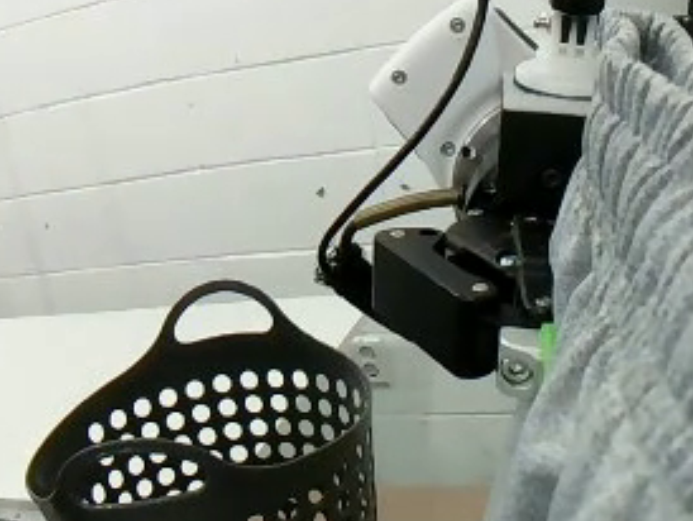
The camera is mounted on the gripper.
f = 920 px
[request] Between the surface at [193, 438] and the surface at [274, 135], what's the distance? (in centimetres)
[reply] Roughly 115.1 cm.
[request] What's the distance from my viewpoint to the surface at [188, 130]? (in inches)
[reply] Roughly 73.4 in.
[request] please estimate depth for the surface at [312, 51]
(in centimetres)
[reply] Roughly 174.6 cm.
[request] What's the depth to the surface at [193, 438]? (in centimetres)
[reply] Roughly 73.1 cm.
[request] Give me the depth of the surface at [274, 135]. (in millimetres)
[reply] Roughly 1812 mm.
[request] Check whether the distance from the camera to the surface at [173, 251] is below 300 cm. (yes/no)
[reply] Yes.
